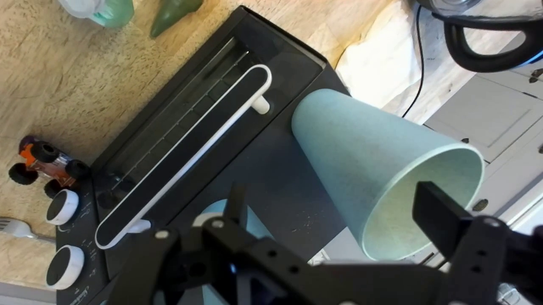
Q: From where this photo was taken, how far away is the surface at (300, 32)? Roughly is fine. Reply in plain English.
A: The depth of the surface at (300, 32) is 45 centimetres.
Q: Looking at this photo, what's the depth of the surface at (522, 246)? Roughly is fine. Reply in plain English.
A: Measured from the camera, the surface at (522, 246) is 11 centimetres away.
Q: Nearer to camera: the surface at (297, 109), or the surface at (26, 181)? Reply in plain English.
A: For the surface at (297, 109) versus the surface at (26, 181), closer to the camera is the surface at (297, 109).
